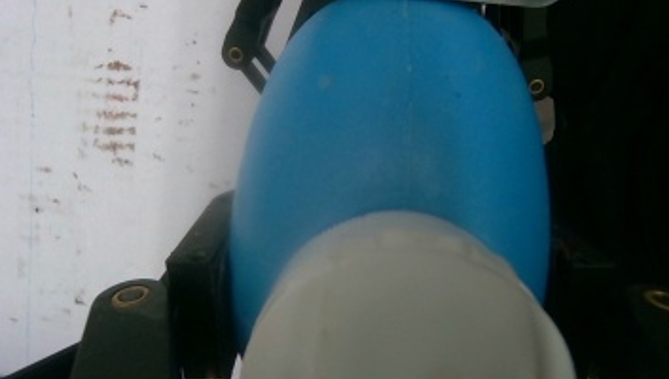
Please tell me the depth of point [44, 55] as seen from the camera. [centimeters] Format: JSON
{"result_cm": 28.1}
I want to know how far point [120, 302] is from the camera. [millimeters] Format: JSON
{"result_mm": 68}
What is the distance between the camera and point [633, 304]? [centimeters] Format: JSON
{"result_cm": 6.7}
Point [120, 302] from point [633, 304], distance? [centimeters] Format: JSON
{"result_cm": 8.4}
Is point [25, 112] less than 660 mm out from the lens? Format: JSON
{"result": true}
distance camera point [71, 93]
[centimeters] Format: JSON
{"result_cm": 28.5}
